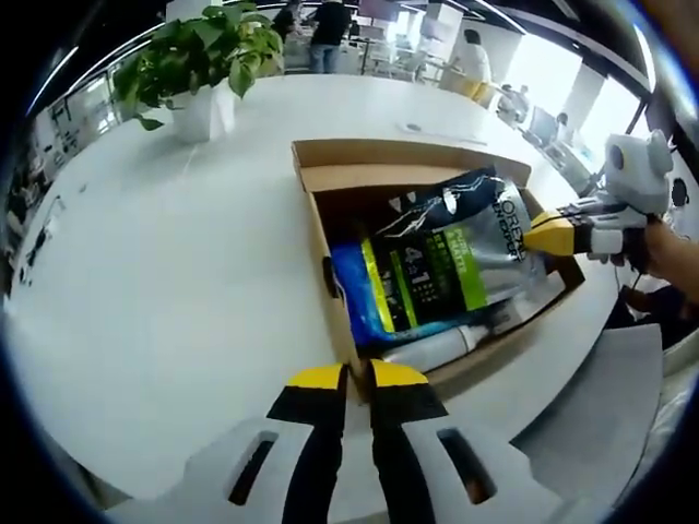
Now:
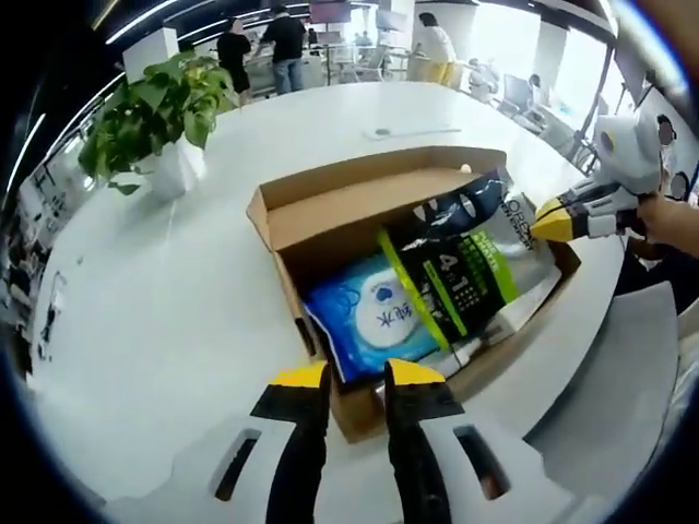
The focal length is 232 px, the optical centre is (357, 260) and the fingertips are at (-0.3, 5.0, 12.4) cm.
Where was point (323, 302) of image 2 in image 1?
[341, 261]
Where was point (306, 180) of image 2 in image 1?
[340, 148]
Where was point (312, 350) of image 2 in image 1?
[334, 294]
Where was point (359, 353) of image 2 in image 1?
[370, 318]
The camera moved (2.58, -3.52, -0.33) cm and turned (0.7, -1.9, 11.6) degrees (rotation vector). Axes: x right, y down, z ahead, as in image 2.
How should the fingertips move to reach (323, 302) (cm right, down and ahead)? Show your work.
In image 1: (341, 261)
Lens distortion: small
Corrected for the turn = (341, 261) rotated by (-0.7, 1.9, -11.6) degrees = (349, 266)
Disparity in y = 266 − 302 = -36 px
Pixels from centre = 266 − 260 = 6 px
Depth = (focal length × move down − pixels from centre × move ahead) ÷ disparity = (232 × (-3.52) − 6 × (-0.33)) ÷ (-36) = (-816.64 − (-1.98)) ÷ (-36) = -814.66 ÷ (-36) = 22.6 cm
Right of the camera = (x − centre x) × depth ÷ focal length = (323 − 357) × 22.6 ÷ 232 = -3.3 cm
Down from the camera = (y − centre y) × depth ÷ focal length = (302 − 260) × 22.6 ÷ 232 = 4.1 cm
Offset = (right, down, depth) − fingertips = (-3.3, 4.1, 22.6) − (-0.3, 5.0, 12.4) = (-3.0, -0.9, 10.2) cm
Would closing now pinch that exact spot? no
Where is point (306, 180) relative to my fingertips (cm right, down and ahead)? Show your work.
In image 1: (340, 148)
Lens distortion: too large to triangulate
Depth ≈ 31.1 cm
Right of the camera ≈ -7.3 cm
Down from the camera ≈ -11.4 cm
Offset = (right, down, depth) − fingertips = (-7.3, -11.4, 31.1) − (-0.3, 5.0, 12.4) = (-7.0, -16.4, 18.7) cm
Would closing now pinch that exact spot? no
